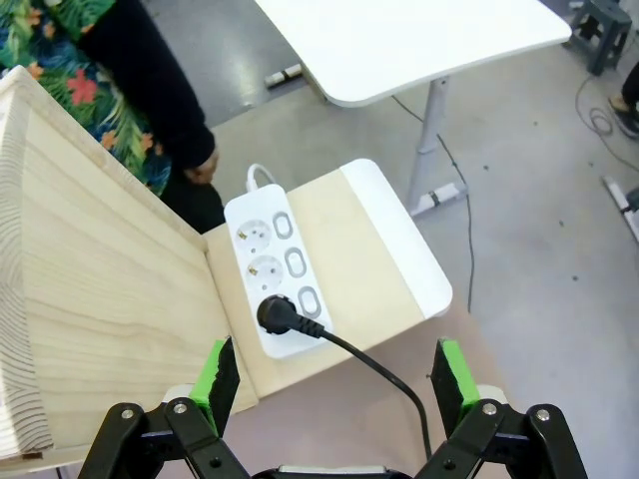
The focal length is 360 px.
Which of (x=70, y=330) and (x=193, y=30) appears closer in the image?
(x=70, y=330)

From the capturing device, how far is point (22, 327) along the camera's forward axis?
10.0cm

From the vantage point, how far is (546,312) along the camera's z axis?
119.1 cm

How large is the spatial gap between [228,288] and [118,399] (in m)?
0.249

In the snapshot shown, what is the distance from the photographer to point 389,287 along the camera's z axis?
1.191ft

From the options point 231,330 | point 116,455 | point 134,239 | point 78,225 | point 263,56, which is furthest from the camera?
point 263,56

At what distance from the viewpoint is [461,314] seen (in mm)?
395

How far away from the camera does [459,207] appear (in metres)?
1.382

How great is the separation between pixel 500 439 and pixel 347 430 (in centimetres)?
32.5

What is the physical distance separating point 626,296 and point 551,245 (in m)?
0.459

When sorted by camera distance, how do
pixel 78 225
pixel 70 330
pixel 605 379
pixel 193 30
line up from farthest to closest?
pixel 193 30 > pixel 605 379 > pixel 78 225 > pixel 70 330

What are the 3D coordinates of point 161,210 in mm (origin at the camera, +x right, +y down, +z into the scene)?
(-143, -34, 303)

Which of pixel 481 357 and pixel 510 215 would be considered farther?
pixel 510 215

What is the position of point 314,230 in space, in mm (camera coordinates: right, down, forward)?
(-7, -19, 392)

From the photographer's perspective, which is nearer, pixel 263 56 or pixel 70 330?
pixel 70 330

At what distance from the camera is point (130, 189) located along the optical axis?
10.06 inches

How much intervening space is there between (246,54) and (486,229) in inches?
62.81

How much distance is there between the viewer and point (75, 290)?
14.5cm

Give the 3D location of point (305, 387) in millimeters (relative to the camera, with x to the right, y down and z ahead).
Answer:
(-17, 159, 389)

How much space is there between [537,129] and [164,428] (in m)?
1.895

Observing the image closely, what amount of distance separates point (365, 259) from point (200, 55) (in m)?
2.097

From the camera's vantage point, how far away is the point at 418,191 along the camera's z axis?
3.850 ft

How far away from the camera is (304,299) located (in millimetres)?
353
